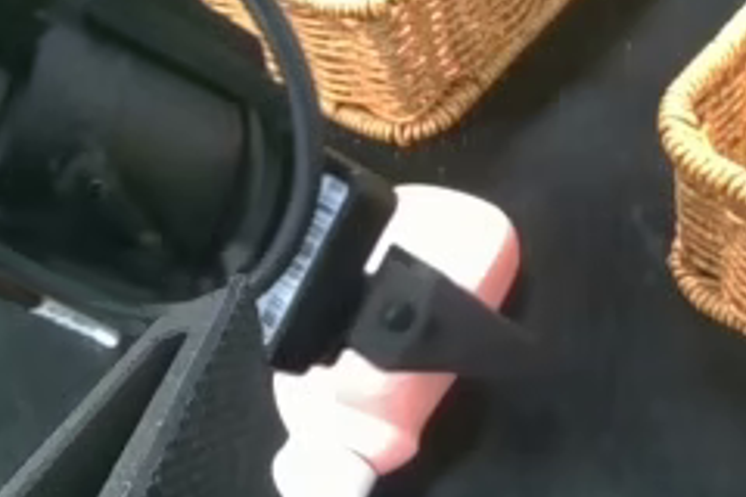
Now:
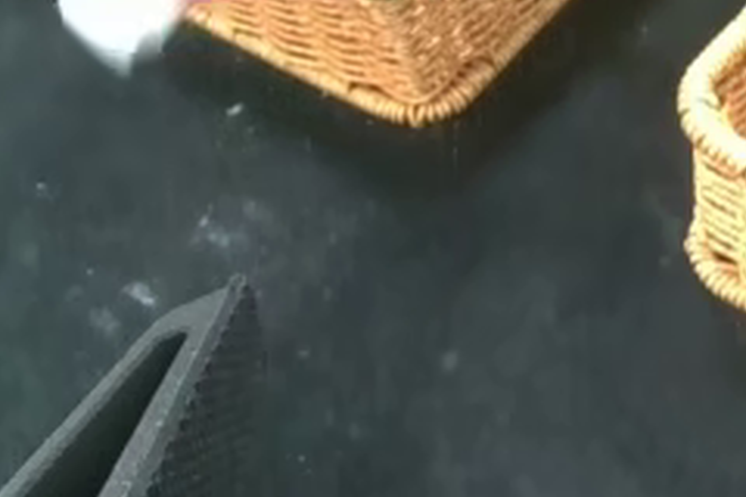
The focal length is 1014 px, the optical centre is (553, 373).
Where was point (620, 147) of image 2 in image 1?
[603, 164]
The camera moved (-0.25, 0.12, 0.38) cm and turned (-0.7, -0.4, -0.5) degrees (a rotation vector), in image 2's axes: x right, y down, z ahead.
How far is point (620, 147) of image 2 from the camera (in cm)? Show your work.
Match in image 1: (603, 164)
Lens distortion: small
Without the rotation = (603, 164) rotated by (0.7, 0.4, 0.5) degrees = (612, 151)
Disparity in x = 612 - 620 = -8 px, too small to triangulate
Depth by eye: about 36.2 cm
